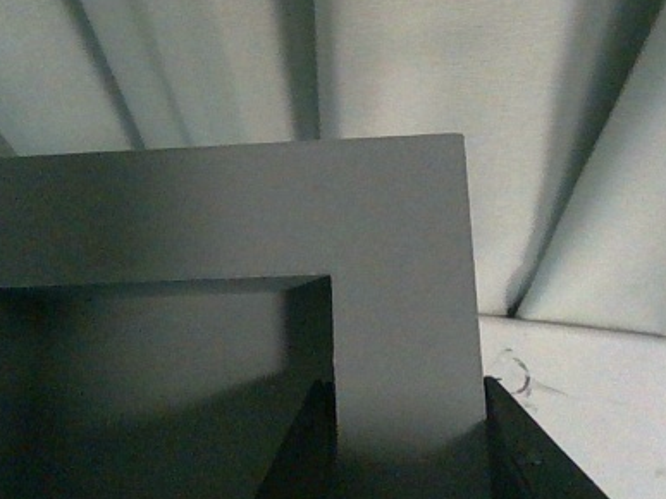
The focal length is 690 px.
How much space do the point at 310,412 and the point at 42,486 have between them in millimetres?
47

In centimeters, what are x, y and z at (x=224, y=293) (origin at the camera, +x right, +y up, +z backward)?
(-1.7, -0.7, -10.9)

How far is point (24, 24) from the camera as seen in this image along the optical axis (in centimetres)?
26.8

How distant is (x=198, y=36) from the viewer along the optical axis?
0.246m

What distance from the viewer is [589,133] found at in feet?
0.908

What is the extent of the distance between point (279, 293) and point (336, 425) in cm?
2.8

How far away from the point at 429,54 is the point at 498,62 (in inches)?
0.99

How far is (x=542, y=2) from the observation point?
221mm

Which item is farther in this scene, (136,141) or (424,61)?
(136,141)

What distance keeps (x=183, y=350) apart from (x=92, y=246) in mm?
23

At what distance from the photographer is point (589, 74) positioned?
9.81 inches

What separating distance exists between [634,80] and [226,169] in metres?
0.180

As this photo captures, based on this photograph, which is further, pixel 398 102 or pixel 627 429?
pixel 627 429

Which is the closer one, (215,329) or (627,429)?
(215,329)

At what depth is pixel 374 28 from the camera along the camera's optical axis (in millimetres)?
230

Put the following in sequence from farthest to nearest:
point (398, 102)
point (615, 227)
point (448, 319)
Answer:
point (615, 227) → point (398, 102) → point (448, 319)

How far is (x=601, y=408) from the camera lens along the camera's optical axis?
391 millimetres

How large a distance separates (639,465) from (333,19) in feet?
0.959

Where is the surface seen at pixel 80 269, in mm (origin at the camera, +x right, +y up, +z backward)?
(-35, -3, -95)

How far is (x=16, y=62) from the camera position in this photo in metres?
0.282

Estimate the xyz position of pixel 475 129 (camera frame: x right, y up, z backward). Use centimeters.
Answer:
(5.8, 4.8, -27.8)

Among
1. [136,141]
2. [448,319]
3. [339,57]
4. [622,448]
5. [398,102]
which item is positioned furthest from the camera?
[622,448]

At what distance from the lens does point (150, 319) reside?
0.110 metres
